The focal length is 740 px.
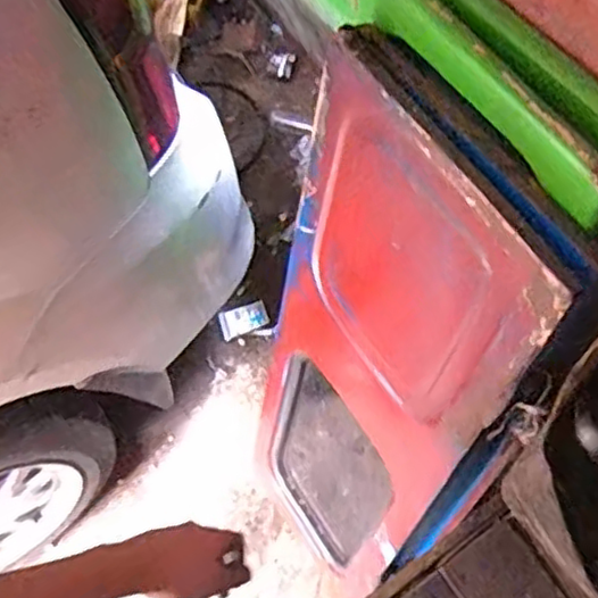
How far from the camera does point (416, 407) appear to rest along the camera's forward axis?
0.847 m

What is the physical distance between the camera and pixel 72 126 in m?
0.996

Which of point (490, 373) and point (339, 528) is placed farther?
point (339, 528)

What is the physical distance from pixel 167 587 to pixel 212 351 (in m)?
1.078

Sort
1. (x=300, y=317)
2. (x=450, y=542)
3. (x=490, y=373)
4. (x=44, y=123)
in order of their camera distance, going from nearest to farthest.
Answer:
(x=490, y=373), (x=450, y=542), (x=44, y=123), (x=300, y=317)

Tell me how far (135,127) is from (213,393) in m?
0.783

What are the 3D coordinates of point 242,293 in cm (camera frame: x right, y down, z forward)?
(-12.3, -1.1, 172.2)

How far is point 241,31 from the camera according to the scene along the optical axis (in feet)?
6.560

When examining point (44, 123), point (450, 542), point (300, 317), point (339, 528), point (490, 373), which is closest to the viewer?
point (490, 373)

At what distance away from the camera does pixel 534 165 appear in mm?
611

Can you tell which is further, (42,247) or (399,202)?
(42,247)

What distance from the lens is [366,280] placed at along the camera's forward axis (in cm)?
86.5

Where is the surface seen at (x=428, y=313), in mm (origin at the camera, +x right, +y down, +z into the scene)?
(140, 15, 790)

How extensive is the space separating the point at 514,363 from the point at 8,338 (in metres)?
0.710

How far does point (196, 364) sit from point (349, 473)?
16.71 inches

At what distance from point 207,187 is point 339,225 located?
35.7 centimetres

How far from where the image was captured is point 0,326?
103.8cm

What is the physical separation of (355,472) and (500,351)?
105.7 cm

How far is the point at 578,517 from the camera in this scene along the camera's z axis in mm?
770

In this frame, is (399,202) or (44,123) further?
(44,123)

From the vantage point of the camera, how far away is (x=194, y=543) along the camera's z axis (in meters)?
0.652

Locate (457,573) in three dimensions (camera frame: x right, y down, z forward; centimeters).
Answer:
(17.5, 30.2, 79.4)

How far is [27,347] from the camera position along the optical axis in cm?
109.2
